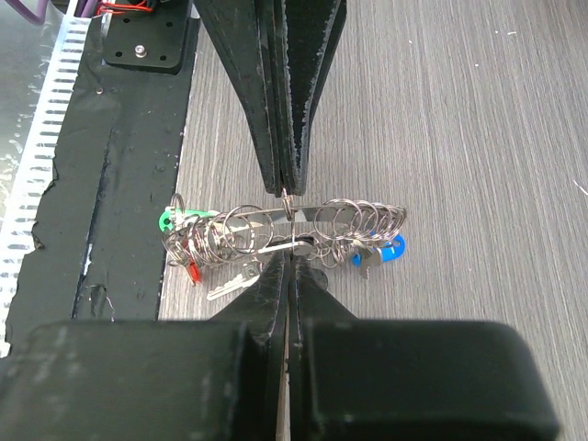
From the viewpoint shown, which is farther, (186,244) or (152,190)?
(152,190)

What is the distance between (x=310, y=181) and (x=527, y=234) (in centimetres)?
19.9

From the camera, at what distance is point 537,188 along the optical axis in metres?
0.33

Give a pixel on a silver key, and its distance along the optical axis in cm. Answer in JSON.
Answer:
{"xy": [292, 244], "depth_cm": 15.4}

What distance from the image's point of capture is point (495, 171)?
33.3 cm

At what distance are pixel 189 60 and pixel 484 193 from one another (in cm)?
30.1

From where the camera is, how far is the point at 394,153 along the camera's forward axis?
0.33 m

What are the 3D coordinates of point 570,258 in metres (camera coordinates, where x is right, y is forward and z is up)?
(0.241, 0.313, -0.034)

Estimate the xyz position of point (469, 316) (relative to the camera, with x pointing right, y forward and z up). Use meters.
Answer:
(0.140, 0.289, -0.078)

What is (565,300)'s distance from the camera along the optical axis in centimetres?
30.0

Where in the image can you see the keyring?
[288,204]

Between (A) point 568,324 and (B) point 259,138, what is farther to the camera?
(A) point 568,324

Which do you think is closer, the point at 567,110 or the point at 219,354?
the point at 219,354

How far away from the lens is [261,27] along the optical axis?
9.5 centimetres

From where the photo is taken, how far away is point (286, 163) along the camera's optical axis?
0.422ft

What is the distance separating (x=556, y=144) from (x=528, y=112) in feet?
0.14

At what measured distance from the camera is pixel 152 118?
1.039 ft

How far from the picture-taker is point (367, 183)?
0.32 metres

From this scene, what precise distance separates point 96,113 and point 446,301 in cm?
33.8
